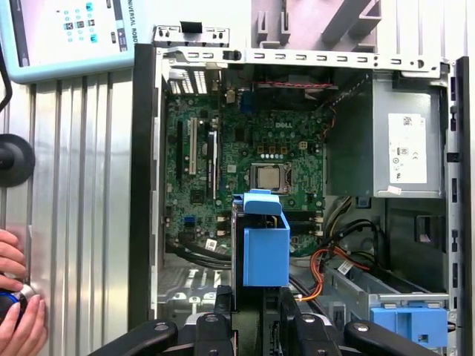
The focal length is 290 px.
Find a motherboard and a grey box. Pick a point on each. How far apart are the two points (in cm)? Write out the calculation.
Motherboard: pixel (228, 148), depth ~ 45.5 cm
Grey box: pixel (358, 165), depth ~ 35.8 cm
Gap across the image ~ 16.6 cm
Depth gap = 45.5 - 35.8 = 9.7 cm
Total distance = sqrt(gap across the image**2 + depth gap**2) = sqrt(16.6**2 + 9.7**2) = 19.2 cm
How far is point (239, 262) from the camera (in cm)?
13.1
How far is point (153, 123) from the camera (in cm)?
29.9
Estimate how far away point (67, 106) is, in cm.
46.2
